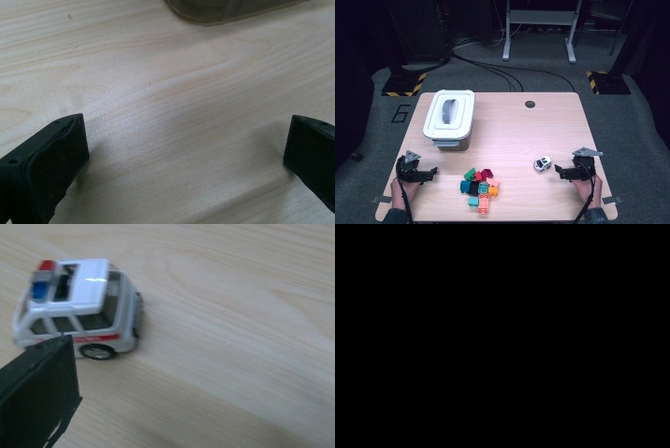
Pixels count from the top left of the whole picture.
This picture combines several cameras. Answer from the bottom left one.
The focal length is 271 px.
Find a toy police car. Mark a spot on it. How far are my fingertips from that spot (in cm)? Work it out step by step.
Where the fingertips would meet: at (203, 341), depth ≈ 11.2 cm
Toy police car: at (76, 309), depth ≈ 11.7 cm
Ahead = object depth - fingertip depth = 11.7 - 11.2 = 0.5 cm
Right of the fingertips ≈ -5.5 cm
Down from the fingertips ≈ -1.4 cm
Straight-line distance = √(ahead² + right² + down²) = √(0.5² + (-5.5)² + (-1.4)²) = 5.7 cm
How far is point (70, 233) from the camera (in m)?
0.19
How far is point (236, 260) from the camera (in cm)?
16.8
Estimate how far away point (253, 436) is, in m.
0.12
